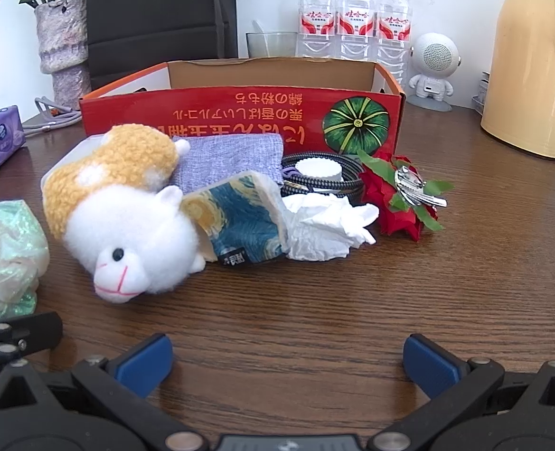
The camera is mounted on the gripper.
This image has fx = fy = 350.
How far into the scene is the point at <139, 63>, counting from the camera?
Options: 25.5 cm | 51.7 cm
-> 51.7 cm
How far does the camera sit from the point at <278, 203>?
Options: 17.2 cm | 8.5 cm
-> 17.2 cm
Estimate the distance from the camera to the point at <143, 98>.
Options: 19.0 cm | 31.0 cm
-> 31.0 cm
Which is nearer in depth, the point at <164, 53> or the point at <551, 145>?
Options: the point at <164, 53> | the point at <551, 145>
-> the point at <551, 145>
